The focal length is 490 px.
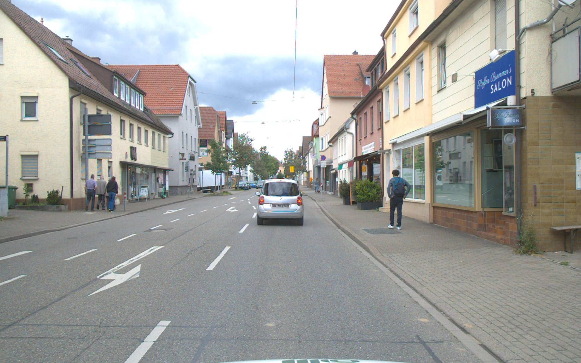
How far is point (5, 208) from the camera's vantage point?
1810 cm

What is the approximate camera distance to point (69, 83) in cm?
2387

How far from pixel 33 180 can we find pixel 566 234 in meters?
22.6

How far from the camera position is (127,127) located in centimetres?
3323

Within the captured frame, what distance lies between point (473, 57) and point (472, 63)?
6.4 inches

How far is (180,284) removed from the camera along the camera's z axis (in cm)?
719

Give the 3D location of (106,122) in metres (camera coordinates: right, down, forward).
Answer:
(-9.73, -2.76, 25.18)

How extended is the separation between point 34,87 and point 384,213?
17.7 metres

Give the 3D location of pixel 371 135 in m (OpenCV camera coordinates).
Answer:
(4.20, -2.27, 26.98)

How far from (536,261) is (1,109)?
79.9 ft

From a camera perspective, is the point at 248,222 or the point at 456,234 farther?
the point at 248,222

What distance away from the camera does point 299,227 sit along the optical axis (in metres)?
16.4

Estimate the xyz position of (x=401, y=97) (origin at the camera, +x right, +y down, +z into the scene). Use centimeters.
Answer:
(428, -313, 1979)

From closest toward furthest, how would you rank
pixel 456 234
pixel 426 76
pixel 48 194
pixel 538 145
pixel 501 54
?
pixel 538 145
pixel 501 54
pixel 456 234
pixel 426 76
pixel 48 194

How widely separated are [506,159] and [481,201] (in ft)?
6.00

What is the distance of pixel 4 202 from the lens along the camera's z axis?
18.1m

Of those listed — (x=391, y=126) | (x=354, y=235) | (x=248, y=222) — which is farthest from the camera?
(x=391, y=126)

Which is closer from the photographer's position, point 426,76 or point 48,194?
point 426,76

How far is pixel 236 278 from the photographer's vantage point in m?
7.64

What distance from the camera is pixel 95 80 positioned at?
3034 centimetres

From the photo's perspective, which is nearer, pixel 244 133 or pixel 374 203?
pixel 374 203

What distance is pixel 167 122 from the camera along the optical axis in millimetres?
50384

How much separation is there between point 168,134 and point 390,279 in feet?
134
